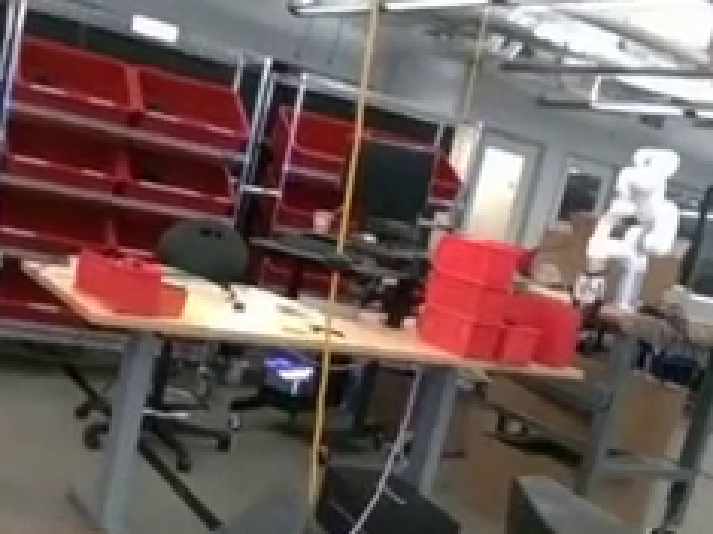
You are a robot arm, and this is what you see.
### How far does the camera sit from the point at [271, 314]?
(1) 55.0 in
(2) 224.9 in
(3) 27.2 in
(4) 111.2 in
4

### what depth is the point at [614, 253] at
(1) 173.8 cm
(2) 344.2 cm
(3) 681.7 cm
2

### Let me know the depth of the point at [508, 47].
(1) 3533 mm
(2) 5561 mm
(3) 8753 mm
2

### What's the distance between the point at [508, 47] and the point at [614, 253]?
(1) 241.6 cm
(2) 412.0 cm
1

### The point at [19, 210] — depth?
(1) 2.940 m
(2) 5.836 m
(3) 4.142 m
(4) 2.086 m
3

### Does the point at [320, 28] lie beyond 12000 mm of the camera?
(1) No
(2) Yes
1

